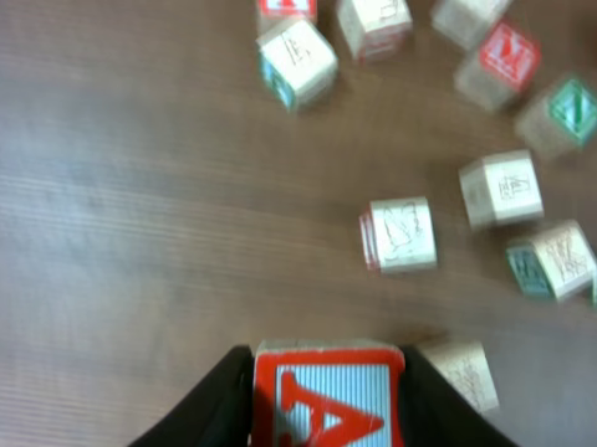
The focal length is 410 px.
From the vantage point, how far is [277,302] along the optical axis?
0.22 m

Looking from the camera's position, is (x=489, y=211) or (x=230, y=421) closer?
(x=230, y=421)

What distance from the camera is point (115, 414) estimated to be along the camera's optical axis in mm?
207

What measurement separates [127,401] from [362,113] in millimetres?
201

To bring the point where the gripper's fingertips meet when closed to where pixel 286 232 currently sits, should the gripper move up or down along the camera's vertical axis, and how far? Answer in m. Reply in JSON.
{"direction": "up", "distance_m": 0.029}

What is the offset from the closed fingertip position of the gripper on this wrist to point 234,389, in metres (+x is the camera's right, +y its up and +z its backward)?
(-0.017, 0.004, 0.021)

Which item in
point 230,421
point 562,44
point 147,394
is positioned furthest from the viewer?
point 562,44

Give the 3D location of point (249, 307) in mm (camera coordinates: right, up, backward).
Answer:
(-26, -45, -218)

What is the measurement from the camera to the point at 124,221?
0.22 meters

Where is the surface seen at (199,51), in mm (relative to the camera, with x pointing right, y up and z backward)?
(-57, 100, -237)

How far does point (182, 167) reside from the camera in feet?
0.74

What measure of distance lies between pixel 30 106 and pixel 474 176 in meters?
0.24

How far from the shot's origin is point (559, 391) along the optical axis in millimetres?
222

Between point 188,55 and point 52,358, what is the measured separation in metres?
0.18

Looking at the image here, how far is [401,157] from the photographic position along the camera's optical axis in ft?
0.77

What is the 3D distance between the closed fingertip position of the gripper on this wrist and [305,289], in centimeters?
12.7

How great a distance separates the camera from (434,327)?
223mm

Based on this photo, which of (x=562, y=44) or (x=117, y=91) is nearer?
(x=117, y=91)

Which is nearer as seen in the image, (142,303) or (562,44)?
(142,303)

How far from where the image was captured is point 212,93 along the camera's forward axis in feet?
0.77

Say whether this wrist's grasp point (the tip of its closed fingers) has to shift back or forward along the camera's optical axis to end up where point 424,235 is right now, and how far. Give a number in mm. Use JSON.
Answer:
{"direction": "forward", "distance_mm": 104}

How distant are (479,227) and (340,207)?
0.09 metres

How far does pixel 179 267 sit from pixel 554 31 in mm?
280

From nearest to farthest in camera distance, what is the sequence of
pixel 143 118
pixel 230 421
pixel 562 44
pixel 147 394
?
pixel 230 421 → pixel 147 394 → pixel 143 118 → pixel 562 44

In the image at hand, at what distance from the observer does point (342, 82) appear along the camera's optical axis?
0.788 ft

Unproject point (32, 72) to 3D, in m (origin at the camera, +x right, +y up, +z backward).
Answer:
(-0.144, 0.083, -0.229)

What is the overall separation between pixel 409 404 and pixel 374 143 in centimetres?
18.3
